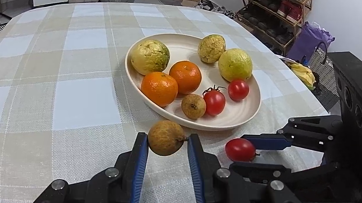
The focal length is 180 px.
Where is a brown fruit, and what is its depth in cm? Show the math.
Pixel: (165, 142)
Opposite edges: (152, 151), (179, 124)
Apparent span = sqrt((179 - 152)^2 + (151 - 124)^2) = 38 px
Physical span: about 2.5 cm
Depth = focal length * physical span / apparent span = 180 * 2.5 / 38 = 11.8 cm
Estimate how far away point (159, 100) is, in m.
0.19
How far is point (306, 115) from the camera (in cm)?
27.6
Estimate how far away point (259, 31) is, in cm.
145.2
